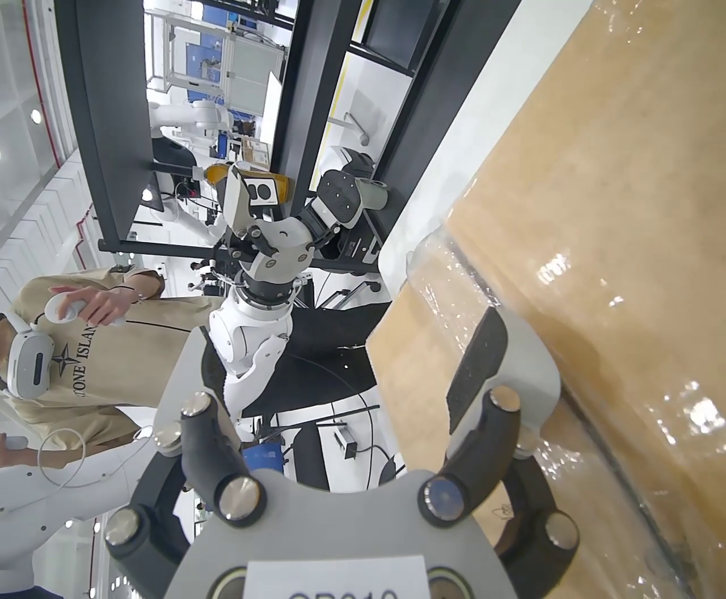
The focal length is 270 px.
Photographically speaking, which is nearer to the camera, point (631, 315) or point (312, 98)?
point (631, 315)

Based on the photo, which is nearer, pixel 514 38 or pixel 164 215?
pixel 514 38

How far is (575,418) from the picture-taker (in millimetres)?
95

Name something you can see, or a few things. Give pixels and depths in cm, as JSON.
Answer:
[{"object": "tape", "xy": [454, 271], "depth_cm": 14.5}]

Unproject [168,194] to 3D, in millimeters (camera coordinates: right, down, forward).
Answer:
(-766, -431, 1115)

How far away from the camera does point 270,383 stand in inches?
26.75

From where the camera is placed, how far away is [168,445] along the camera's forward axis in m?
0.07

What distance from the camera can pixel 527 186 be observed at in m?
0.11

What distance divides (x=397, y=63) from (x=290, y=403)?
129.4 cm

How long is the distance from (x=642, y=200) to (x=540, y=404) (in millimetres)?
70

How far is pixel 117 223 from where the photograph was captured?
0.47 metres

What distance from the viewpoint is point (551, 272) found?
103 millimetres

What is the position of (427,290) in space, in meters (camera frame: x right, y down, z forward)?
(0.044, -0.004, 0.164)

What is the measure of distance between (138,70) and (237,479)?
0.75 meters

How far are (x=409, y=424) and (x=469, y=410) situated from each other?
0.12 m

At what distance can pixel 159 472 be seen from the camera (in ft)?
0.23

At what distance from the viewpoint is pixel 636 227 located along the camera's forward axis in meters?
0.08

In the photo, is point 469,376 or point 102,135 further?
point 102,135
